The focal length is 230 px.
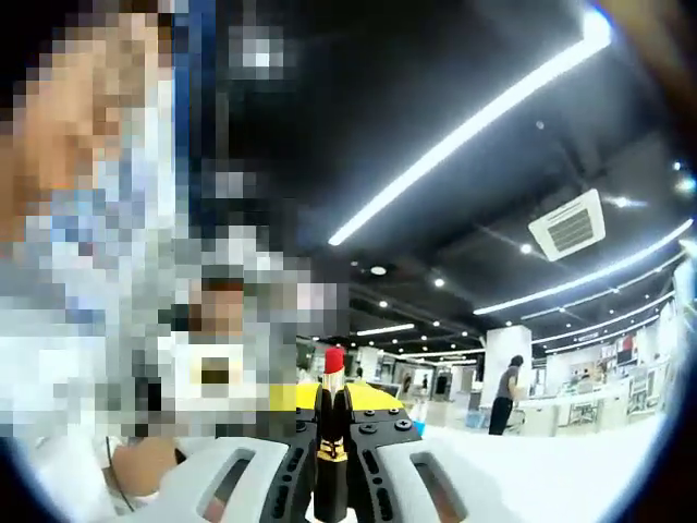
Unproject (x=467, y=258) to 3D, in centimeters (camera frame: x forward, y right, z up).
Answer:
(297.2, 190.9, 22.4)

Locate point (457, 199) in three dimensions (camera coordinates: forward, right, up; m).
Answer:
(2.212, 1.344, 0.826)

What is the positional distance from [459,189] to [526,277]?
228.5cm

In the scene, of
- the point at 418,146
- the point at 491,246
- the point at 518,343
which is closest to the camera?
the point at 418,146

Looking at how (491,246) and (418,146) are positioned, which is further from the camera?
(491,246)

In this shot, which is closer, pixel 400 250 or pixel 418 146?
pixel 418 146

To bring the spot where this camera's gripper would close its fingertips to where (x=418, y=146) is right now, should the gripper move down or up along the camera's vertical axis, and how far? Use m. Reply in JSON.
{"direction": "up", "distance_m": 1.239}

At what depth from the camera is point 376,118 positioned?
1.654m

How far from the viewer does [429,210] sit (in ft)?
8.073

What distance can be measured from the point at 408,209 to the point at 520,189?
4.523 feet

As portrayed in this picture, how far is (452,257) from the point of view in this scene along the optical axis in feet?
9.945

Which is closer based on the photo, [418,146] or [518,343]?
[418,146]

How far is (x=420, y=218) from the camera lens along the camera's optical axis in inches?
102.35

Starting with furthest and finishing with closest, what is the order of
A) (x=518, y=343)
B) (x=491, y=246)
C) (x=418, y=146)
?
(x=518, y=343)
(x=491, y=246)
(x=418, y=146)

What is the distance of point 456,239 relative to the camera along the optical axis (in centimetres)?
272.3

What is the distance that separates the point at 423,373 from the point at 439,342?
3.055ft

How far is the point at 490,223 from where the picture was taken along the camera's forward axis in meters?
2.333

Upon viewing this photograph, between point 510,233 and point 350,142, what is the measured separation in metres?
2.295

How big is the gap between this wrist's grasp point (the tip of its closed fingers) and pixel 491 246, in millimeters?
3315

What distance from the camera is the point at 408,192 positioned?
2.318m

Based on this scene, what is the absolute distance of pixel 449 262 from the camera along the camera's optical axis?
312.4 centimetres

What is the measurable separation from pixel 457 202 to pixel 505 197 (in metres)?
0.598

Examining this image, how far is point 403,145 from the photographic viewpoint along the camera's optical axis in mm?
1836

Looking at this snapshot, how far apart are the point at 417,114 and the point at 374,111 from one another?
37.7cm

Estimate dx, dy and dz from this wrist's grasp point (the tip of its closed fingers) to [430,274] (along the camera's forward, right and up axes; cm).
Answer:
(333.0, 148.0, 5.6)

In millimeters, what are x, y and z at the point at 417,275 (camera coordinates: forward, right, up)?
(3580, 1307, -17)
